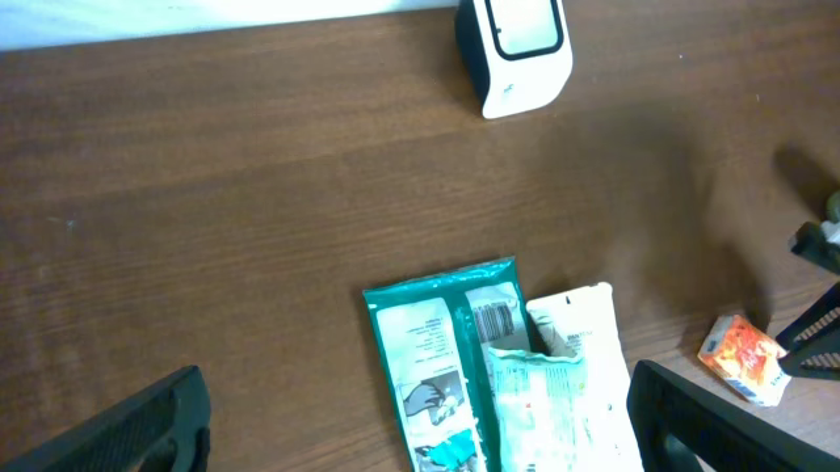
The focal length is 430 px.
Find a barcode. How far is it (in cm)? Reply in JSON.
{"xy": [494, 320], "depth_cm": 37.5}
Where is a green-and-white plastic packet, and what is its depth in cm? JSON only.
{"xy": [444, 315], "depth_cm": 36.3}
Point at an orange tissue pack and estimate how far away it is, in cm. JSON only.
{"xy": [739, 353], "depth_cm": 39.6}
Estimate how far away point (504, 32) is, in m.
0.385
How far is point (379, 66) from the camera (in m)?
0.437
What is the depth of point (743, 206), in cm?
47.7
